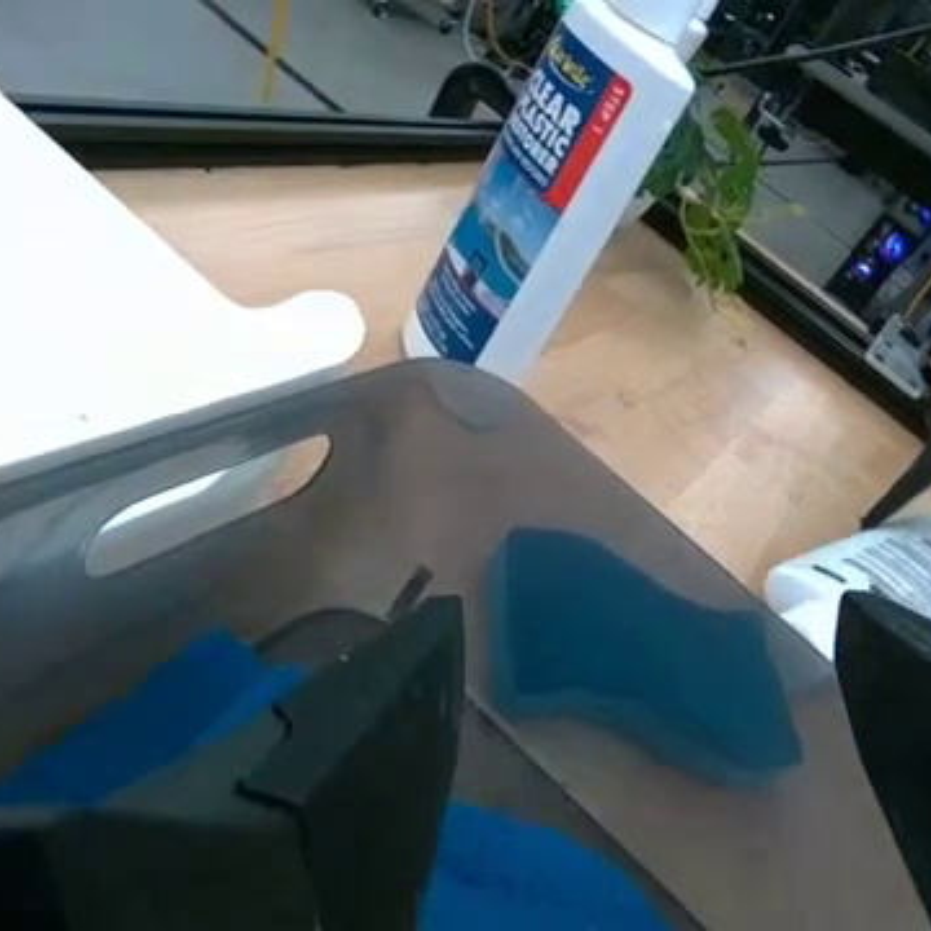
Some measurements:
[request] Please estimate how far the white bottle seen at (609, 86) lies ahead of the gripper tips along its pointing axis. In mm, please.
[reply] The approach depth from the fingertips to the white bottle seen at (609, 86) is about 194 mm.
